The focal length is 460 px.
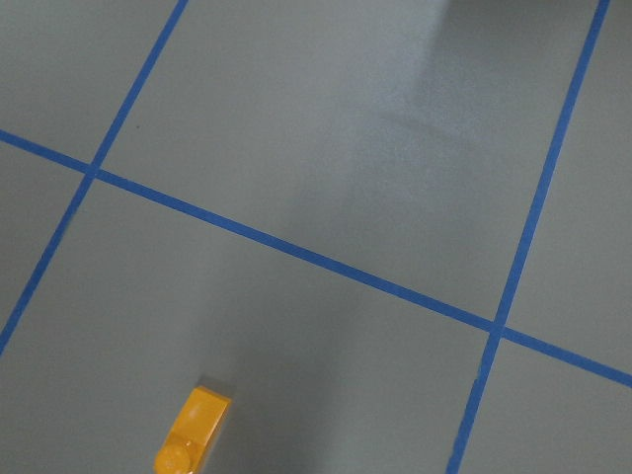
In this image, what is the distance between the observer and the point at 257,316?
406 millimetres

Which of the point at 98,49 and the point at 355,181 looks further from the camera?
the point at 98,49

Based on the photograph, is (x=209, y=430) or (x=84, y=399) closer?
(x=209, y=430)

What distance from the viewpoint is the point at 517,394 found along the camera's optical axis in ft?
1.276

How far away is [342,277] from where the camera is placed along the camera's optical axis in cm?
41.2

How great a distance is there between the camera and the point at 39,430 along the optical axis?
0.390 m

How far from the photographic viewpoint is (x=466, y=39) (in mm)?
457

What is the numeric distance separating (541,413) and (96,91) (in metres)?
0.509

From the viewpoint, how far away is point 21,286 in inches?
16.34

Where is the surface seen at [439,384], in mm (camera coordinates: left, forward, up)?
(-105, 392, -128)

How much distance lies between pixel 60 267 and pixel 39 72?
0.203 meters

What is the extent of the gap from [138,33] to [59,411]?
0.368m

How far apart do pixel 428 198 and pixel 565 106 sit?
165 millimetres

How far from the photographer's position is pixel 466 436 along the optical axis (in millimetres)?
383

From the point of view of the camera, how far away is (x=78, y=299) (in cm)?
41.2

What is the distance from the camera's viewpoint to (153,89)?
0.453m

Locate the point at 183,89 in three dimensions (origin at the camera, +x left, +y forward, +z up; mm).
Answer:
(133, 452, 145)

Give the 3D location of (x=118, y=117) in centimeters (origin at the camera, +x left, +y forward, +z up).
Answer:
(19.4, 44.7, 11.6)

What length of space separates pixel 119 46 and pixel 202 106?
0.110m

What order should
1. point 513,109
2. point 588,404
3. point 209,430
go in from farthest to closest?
1. point 513,109
2. point 588,404
3. point 209,430

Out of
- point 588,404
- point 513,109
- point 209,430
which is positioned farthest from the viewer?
point 513,109

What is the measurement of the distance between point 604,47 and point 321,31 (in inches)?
11.16

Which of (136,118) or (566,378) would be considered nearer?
(566,378)
